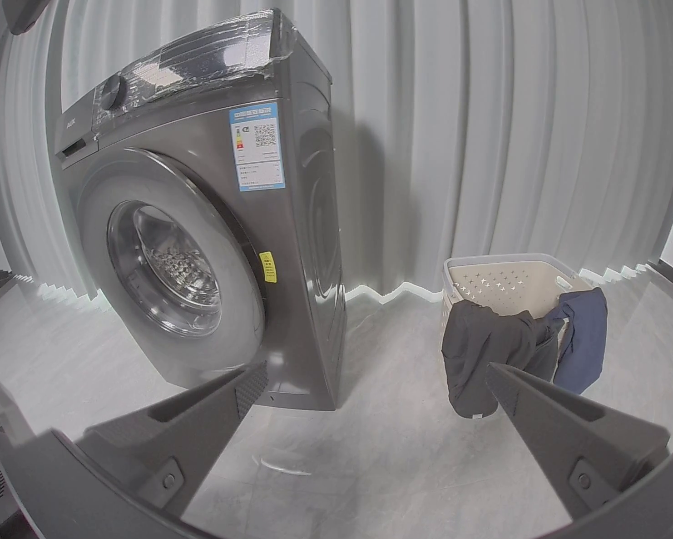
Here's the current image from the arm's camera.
camera range to the spot at pixel (314, 458) = 51.0 centimetres.
shallower of the spot at pixel (534, 283) and the spot at pixel (398, 321) = The spot at pixel (534, 283).
closer: the spot at pixel (388, 459) or the spot at pixel (519, 127) = The spot at pixel (388, 459).
measured distance the spot at pixel (534, 283) to the spot at pixel (388, 459) = 65.4 centimetres.
closer to camera (the spot at pixel (374, 431) vs the spot at pixel (417, 111)) = The spot at pixel (374, 431).
direct distance the spot at pixel (417, 111)–the spot at pixel (314, 458) = 108.8 centimetres.
the spot at pixel (519, 127) → the spot at pixel (398, 321) length = 89.4 centimetres.
